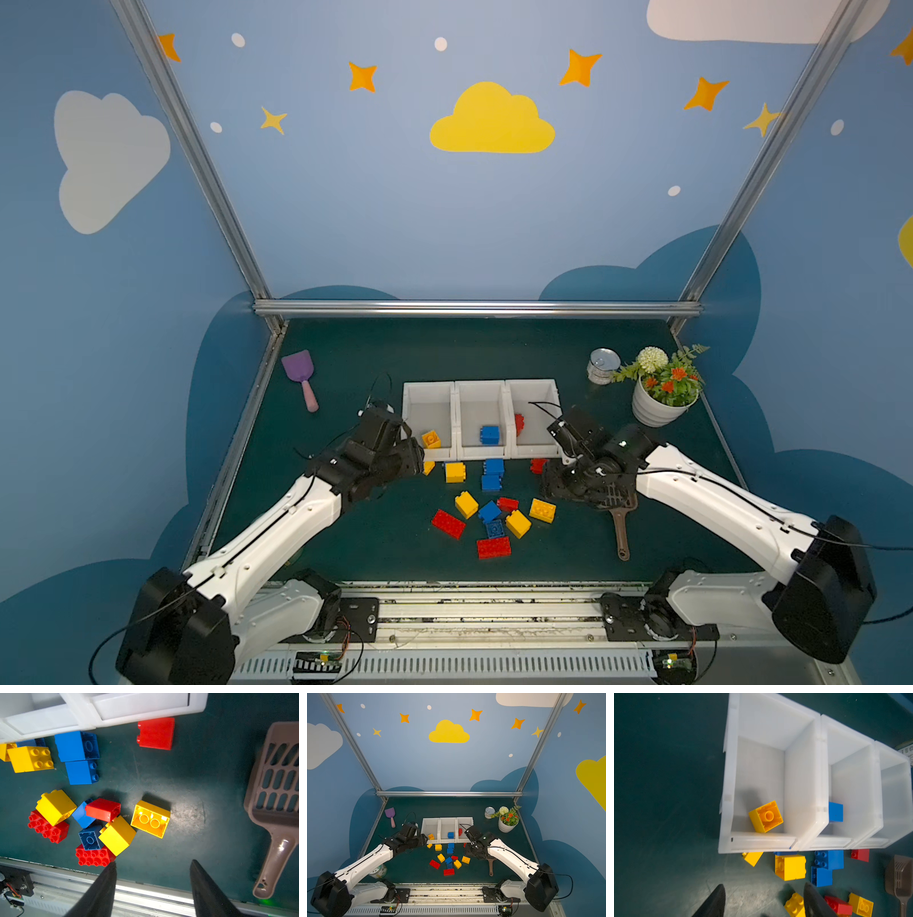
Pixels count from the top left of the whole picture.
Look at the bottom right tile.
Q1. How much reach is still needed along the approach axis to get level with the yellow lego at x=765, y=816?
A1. Roughly 9.6 cm

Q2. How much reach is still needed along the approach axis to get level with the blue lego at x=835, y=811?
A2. Roughly 14.4 cm

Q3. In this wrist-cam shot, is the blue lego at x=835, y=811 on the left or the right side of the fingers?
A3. Right

